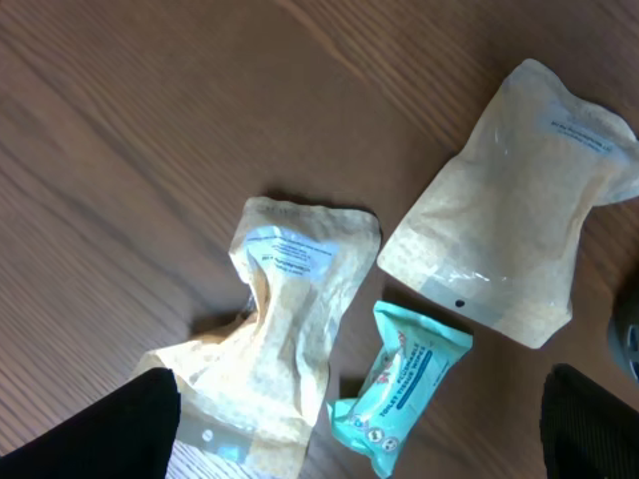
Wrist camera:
On the wrist cam picture, the teal packet seen at (374, 419) is away from where the fingers aim, vertically, by 19 centimeters down.
The separation between the fingertips and the white packet seen at (554, 160) measures 30 centimeters.
The sideways correction needed to align the end effector with the teal packet seen at (374, 419) is 3 centimeters to the right.
Moving straight along its axis, the tool tip reaches the level of the teal packet seen at (374, 419) after 16 centimeters.
